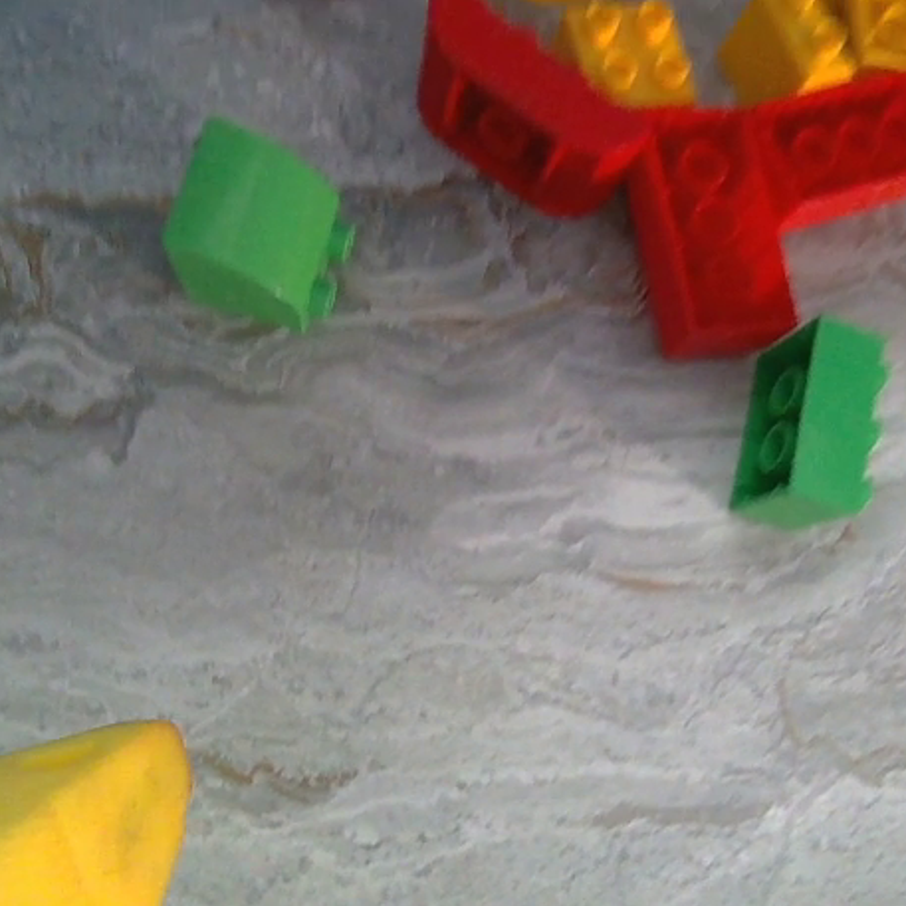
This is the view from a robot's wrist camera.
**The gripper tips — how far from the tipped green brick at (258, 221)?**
~13.2 centimeters

